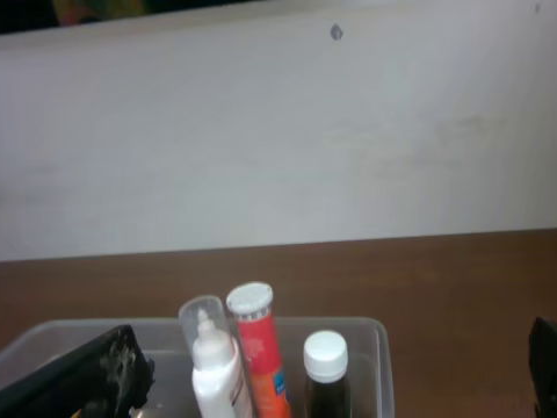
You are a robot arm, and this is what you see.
Should the TCP slide left or right to align with the white bottle? Answer: left
Measure the gap from the fingertips to the container @ [56, 337]. Measure in millimetres. A rough figure will do. Answer: 353 millimeters
Do the fingers need to come up or go down in the wrist cam's view to aim at the white bottle? Answer: down
Along the direction of approach, how far does the white bottle lie ahead of the tips? Measure in millimetres. A rough figure will do. Answer: 113 millimeters
